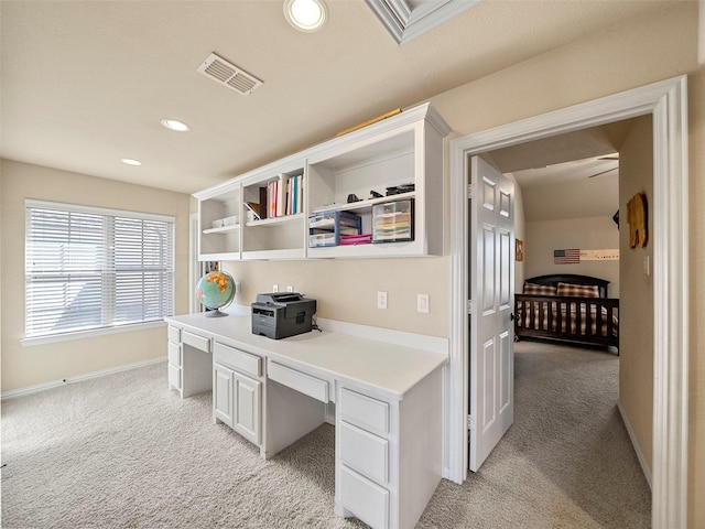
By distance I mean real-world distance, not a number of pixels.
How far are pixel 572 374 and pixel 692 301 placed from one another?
9.82 feet

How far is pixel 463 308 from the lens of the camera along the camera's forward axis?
174 cm

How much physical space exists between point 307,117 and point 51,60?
1376mm

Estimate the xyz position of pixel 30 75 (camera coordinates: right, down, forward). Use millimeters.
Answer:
(-1804, -1058, 1584)

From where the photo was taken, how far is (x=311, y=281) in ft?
8.43

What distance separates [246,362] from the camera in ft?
6.53

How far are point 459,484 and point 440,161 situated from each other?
1.99 meters

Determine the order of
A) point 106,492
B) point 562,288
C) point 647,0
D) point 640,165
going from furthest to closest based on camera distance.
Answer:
point 562,288, point 640,165, point 106,492, point 647,0

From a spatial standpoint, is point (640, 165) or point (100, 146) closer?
point (640, 165)

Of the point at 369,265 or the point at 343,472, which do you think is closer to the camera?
the point at 343,472

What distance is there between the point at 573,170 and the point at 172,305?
6644 millimetres

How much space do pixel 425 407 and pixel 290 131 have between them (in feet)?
7.21

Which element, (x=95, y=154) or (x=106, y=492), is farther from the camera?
(x=95, y=154)

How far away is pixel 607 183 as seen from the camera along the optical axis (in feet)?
17.1

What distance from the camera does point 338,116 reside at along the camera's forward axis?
2.05 meters

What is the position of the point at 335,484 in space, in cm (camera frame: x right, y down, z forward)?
(-10, 126, 162)

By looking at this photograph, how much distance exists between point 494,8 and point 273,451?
2.79 meters

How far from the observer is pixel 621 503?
1604 mm

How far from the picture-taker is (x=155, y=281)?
3980 millimetres

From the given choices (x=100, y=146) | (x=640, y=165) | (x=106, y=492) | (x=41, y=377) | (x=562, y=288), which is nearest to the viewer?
(x=106, y=492)

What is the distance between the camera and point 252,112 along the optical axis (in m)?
2.01

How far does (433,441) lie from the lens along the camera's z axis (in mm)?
1657

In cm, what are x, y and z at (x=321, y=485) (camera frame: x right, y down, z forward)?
(-19, 136, 175)
